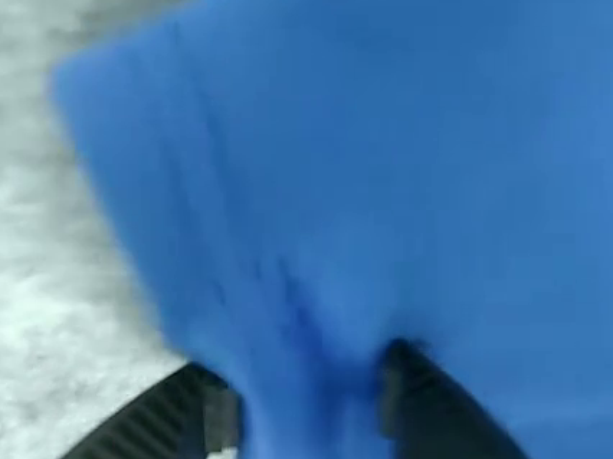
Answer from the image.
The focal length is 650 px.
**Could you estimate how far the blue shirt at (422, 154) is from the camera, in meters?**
0.10 m

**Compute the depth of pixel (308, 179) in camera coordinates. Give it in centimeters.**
10 cm

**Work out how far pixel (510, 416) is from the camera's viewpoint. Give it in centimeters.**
13 cm

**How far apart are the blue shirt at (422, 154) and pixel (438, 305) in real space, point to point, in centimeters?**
3 cm

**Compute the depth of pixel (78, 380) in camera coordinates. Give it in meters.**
0.12 m

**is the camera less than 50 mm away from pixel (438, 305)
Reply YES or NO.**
NO

